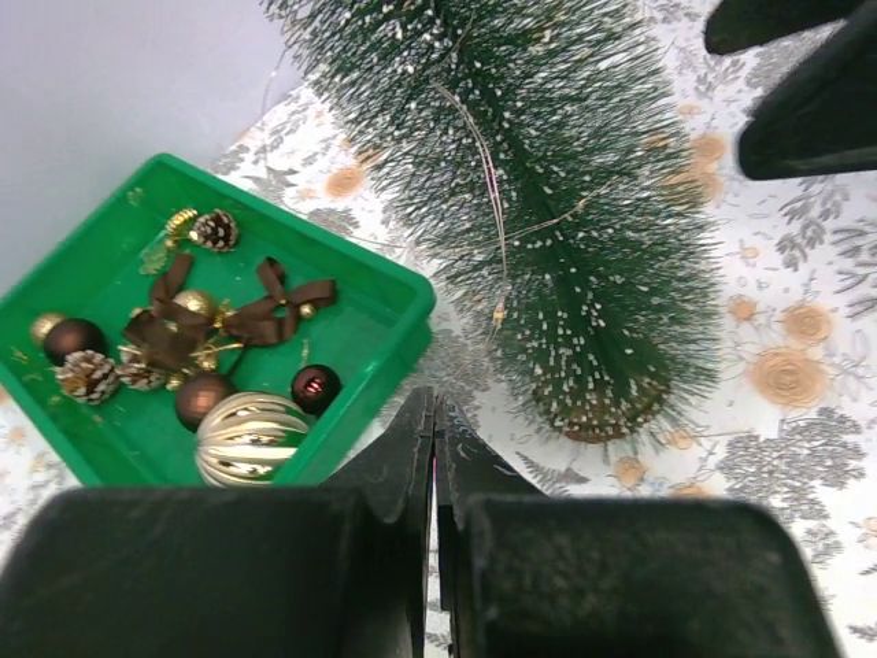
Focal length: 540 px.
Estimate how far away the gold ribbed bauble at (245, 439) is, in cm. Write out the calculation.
True size ~ 6.5 cm
Endpoints: (198, 439), (303, 439)
Size in the image = 303 - 198 = 105 px
Distance from the camera = focal length * true size / size in the image = 540 * 6.5 / 105 = 33.4 cm
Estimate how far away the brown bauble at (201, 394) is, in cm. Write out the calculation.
True size ~ 4.3 cm
Endpoints: (179, 418), (221, 374)
Size in the image = sqrt((221 - 179)**2 + (418 - 374)**2) = 61 px
Distance from the camera = focal length * true size / size in the image = 540 * 4.3 / 61 = 38.1 cm
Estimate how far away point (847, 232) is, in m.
0.369
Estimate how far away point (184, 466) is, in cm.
41.3
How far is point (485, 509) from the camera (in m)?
0.039
